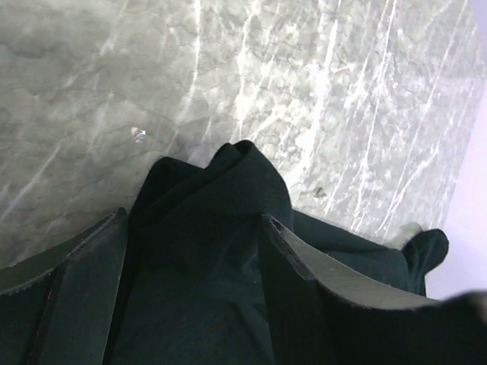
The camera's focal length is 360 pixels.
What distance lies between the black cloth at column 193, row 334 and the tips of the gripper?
Distance is 3.3 in.
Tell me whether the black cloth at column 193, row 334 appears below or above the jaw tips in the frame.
In the frame, the black cloth at column 193, row 334 is below the jaw tips.
